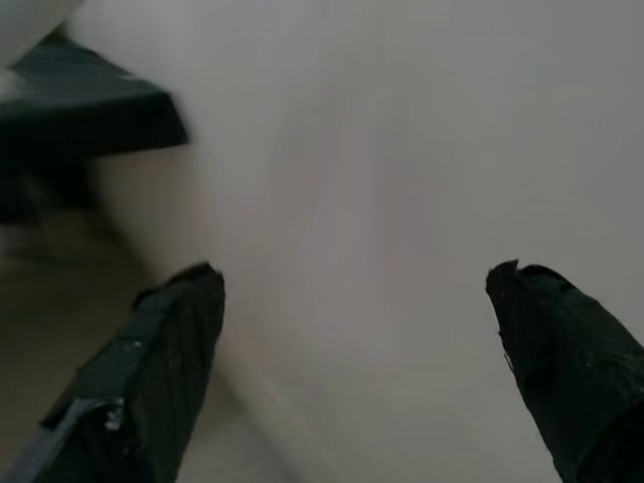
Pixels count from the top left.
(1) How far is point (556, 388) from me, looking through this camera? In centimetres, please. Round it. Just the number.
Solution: 7
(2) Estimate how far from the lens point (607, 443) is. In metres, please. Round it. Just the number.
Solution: 0.06
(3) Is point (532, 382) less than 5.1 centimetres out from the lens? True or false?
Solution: false
